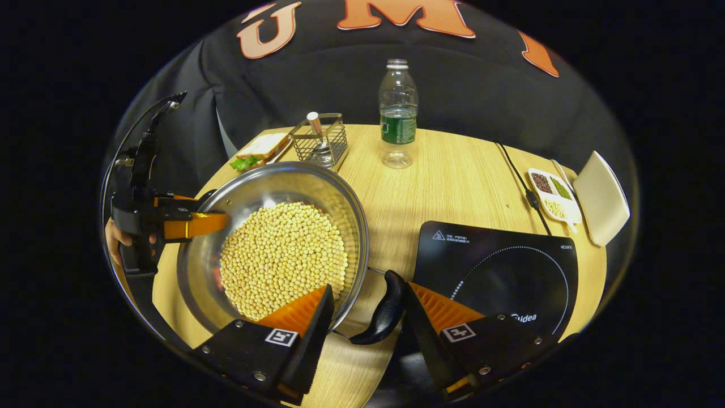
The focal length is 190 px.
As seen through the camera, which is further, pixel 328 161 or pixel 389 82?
pixel 328 161

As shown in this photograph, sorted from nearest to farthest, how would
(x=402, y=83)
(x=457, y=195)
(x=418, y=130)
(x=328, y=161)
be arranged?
(x=402, y=83), (x=457, y=195), (x=328, y=161), (x=418, y=130)

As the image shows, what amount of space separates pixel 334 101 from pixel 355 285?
57.0 centimetres

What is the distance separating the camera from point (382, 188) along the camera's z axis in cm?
31.7

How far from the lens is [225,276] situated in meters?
0.171

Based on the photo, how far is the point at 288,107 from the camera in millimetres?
515

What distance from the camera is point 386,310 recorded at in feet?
0.381

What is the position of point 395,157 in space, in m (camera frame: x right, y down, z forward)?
(0.058, -0.108, 0.327)

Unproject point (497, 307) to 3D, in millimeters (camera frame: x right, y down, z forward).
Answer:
(137, 116, 123)

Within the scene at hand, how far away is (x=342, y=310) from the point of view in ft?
0.371

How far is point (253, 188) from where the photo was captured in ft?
0.722

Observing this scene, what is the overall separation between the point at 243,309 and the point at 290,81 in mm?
659

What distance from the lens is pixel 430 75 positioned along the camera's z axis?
13.20 inches

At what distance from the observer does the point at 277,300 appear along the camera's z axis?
16.5cm

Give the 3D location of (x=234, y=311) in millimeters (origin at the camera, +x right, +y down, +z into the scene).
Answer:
(-155, 139, 141)

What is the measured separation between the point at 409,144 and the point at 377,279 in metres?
0.250

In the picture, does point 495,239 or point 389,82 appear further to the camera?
point 389,82

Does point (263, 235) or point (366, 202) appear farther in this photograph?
point (366, 202)

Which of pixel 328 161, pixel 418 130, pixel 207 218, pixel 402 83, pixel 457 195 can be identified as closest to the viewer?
pixel 207 218

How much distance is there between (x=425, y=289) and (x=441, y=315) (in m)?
0.042

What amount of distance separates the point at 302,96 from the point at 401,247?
0.584 metres

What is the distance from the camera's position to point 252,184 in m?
0.217

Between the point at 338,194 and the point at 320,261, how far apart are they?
0.089 metres
